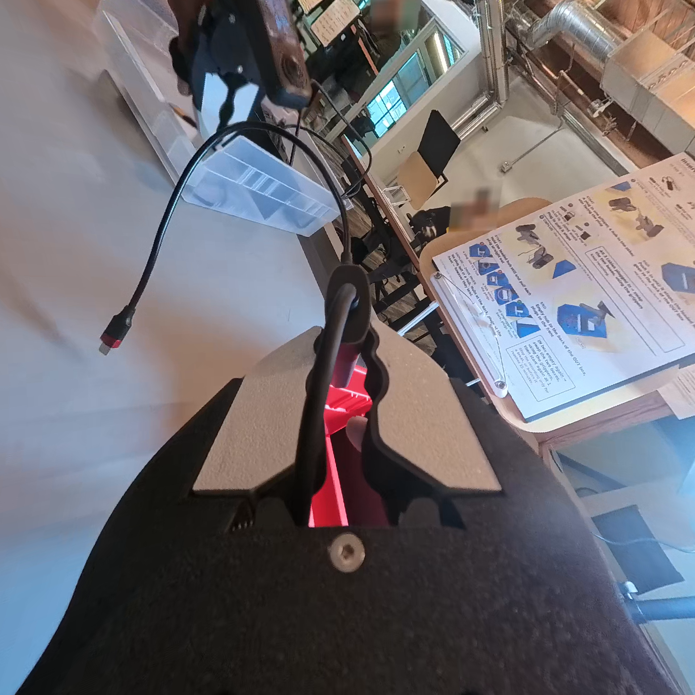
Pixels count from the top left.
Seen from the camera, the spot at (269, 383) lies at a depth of 93 millimetres.
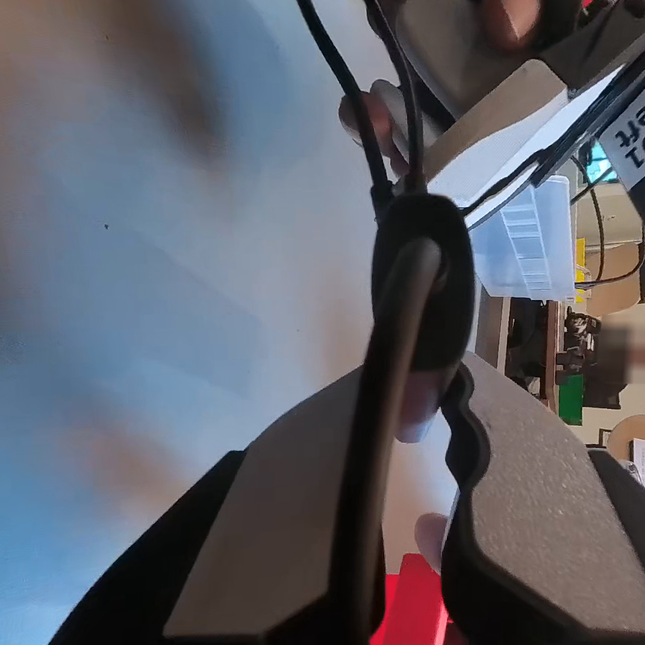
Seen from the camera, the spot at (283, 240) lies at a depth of 206 millimetres.
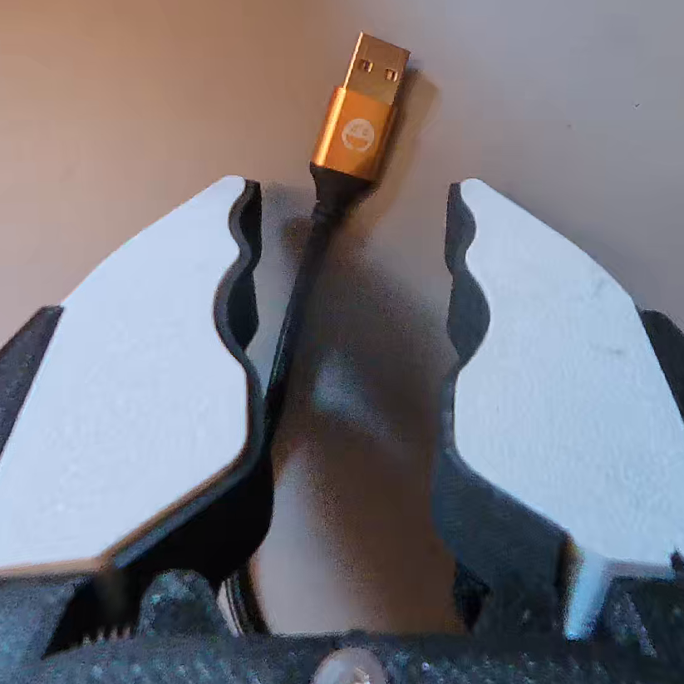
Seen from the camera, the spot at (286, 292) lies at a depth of 156 millimetres.
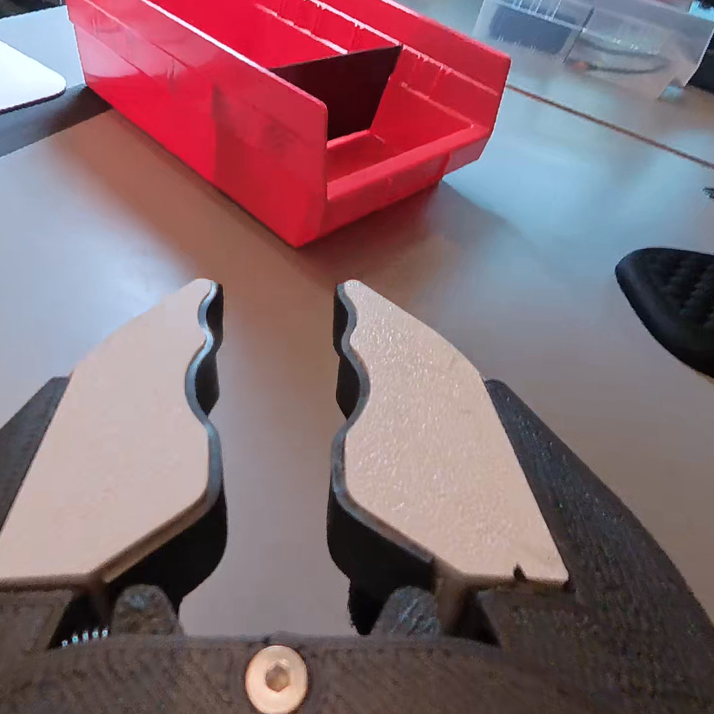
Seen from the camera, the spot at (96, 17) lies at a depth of 340 millimetres.
